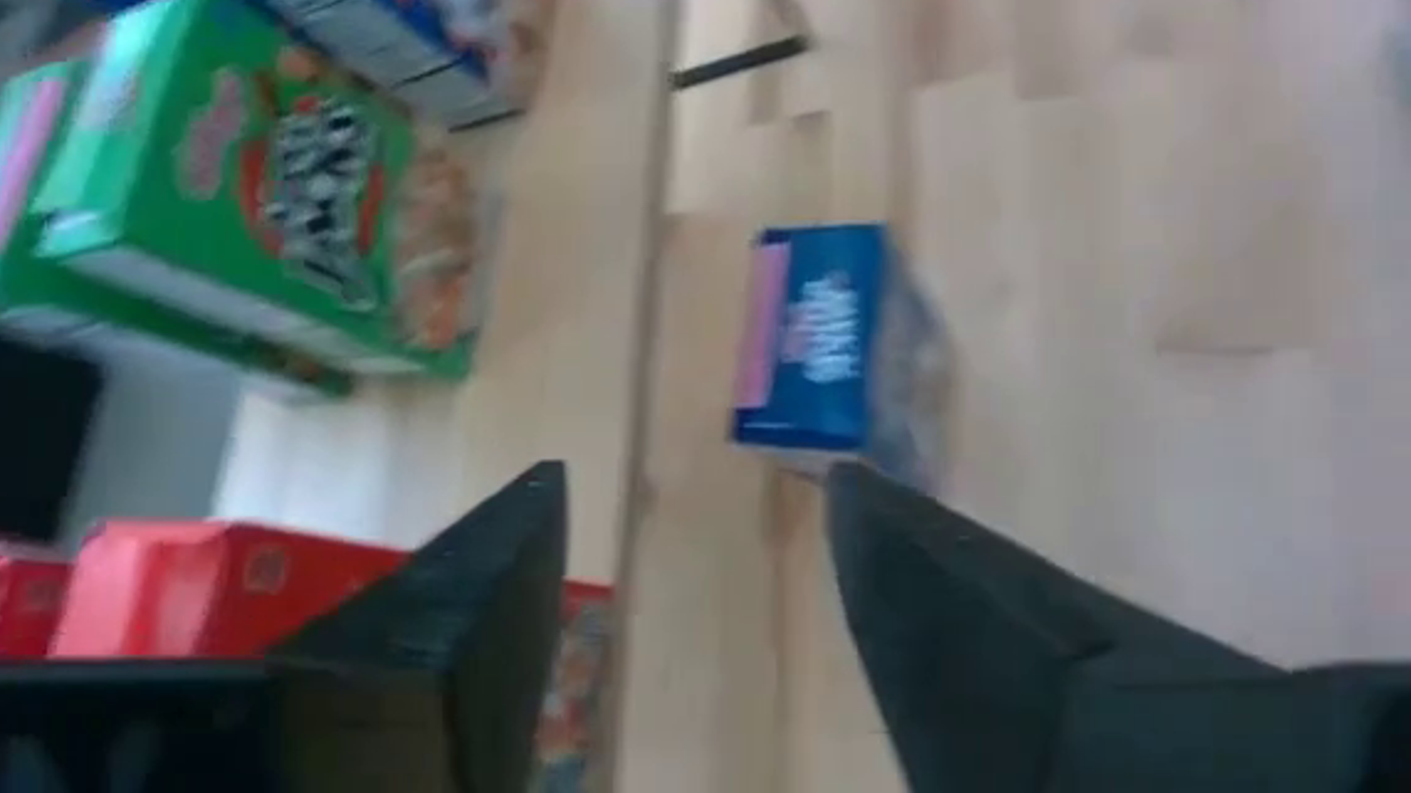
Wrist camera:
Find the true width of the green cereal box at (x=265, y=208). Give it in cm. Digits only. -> 8.1
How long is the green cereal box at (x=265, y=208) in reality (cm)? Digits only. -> 11.9
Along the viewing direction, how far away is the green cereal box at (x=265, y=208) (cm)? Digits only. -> 21.2
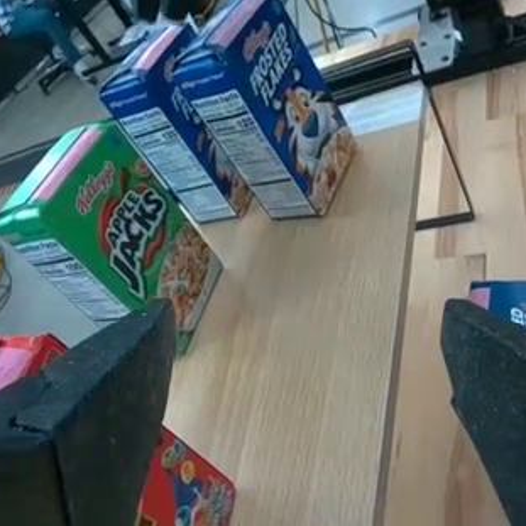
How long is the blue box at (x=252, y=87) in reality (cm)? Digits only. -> 13.4
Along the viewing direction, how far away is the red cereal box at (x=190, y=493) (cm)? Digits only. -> 21.5
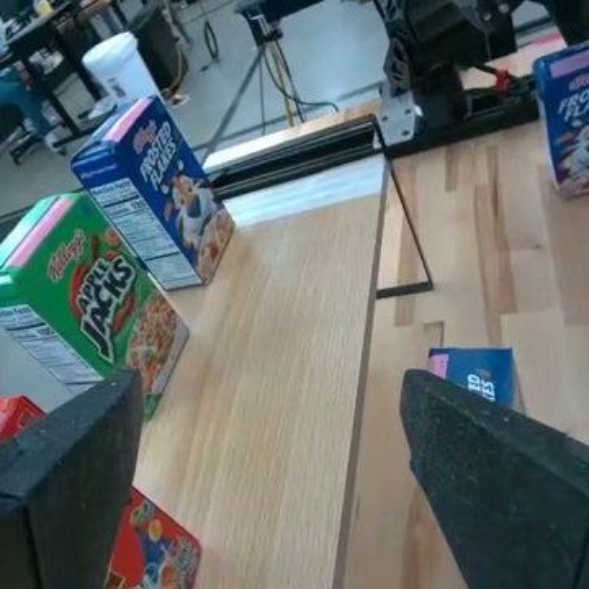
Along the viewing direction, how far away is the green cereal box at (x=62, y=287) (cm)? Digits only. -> 27.5
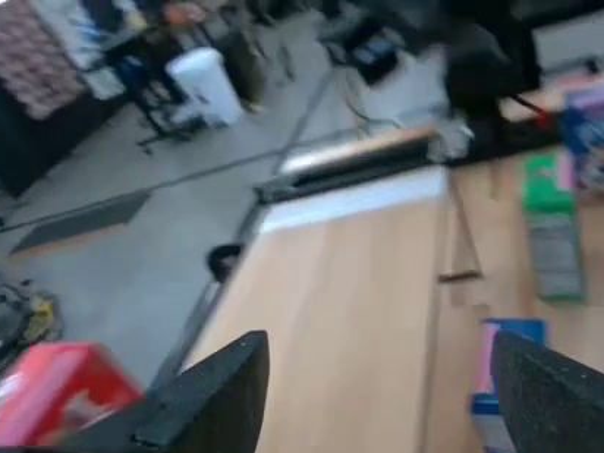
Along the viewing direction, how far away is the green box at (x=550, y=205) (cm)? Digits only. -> 38.9
